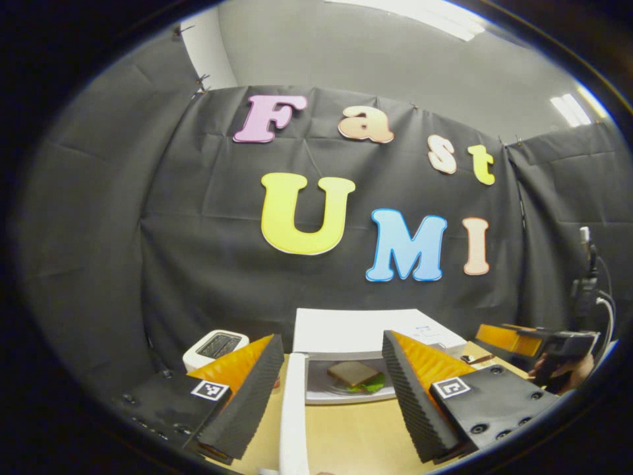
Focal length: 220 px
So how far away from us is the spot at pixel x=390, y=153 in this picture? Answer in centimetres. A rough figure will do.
I'd estimate 83 cm.

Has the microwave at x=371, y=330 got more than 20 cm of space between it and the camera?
Yes.

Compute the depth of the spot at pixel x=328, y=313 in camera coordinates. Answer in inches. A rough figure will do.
It's roughly 24 in from the lens.

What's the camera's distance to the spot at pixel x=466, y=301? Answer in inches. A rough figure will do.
It's 31 in away.

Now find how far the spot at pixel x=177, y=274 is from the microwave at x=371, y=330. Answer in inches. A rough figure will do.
Close to 28 in.

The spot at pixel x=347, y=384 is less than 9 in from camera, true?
No.

